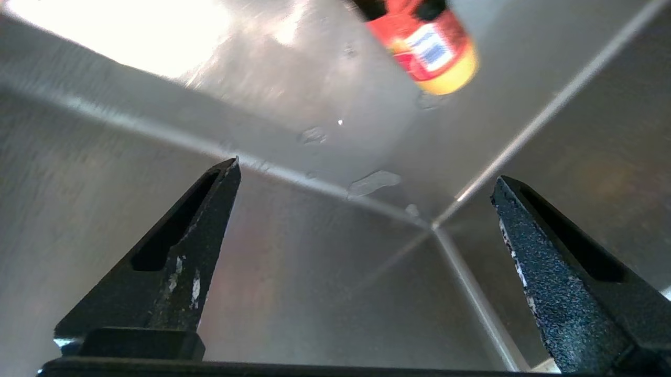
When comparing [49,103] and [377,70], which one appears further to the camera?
[377,70]

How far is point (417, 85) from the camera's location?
345 millimetres

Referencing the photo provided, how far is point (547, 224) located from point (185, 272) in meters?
0.095

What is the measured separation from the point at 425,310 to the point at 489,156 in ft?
0.686

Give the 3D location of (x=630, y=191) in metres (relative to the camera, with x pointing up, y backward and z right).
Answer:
(0.002, -0.315, 0.270)

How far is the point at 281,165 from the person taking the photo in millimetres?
343

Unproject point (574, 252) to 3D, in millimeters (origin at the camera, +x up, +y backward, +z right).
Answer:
(-15, -88, 61)

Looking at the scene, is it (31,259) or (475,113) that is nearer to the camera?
(31,259)

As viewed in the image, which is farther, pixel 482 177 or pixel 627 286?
pixel 482 177

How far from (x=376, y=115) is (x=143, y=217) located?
9.03 inches

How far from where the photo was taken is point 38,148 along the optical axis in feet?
0.731

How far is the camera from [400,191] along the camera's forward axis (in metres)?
0.413

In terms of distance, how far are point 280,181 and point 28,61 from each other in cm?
20.6

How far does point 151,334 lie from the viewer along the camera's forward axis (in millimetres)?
63

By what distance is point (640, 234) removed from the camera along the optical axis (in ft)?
0.990

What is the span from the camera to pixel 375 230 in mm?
384

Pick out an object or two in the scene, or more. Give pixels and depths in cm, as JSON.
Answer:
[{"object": "orange detergent bottle", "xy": [425, 46], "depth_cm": 24.9}]

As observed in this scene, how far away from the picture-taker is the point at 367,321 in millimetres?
285
